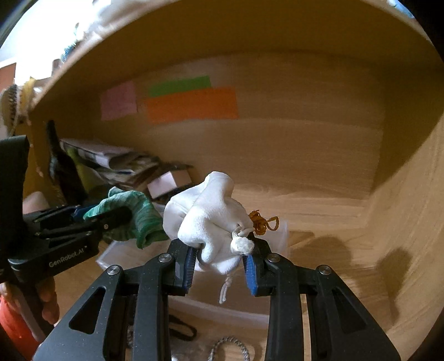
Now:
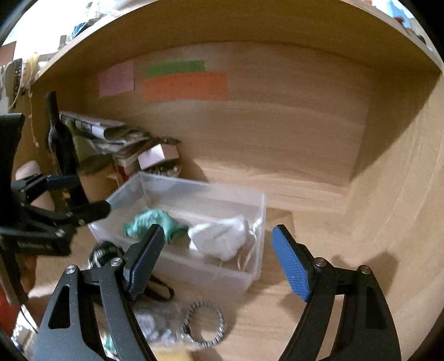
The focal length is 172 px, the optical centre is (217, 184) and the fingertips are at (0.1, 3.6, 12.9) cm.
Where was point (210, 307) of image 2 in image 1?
[235, 342]
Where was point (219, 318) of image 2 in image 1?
[244, 353]
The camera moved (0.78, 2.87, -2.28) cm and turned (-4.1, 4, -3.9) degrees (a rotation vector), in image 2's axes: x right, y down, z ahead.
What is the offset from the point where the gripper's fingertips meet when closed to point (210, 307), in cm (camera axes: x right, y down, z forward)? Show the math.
Match in image 1: (235, 342)
Lens distortion: too large to triangulate
Estimated depth ≈ 18.6 cm
Right of the camera ≈ -0.9 cm
Down from the camera ≈ 16.4 cm
From the fingertips = (right, down, depth) − fingertips = (-0.9, 16.4, 18.6) − (0.1, 3.6, 12.9) = (-1.0, 12.8, 5.7) cm
Is that point where the fingertips would close? no
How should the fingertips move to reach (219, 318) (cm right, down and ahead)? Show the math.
Match in image 1: (244, 353)
Lens distortion: too large to triangulate
Estimated depth ≈ 17.2 cm
Right of the camera ≈ 0.3 cm
Down from the camera ≈ 17.2 cm
From the fingertips = (right, down, depth) − fingertips = (0.3, 17.2, 17.2) − (0.1, 3.6, 12.9) = (0.2, 13.6, 4.3) cm
Is that point where the fingertips would close? no
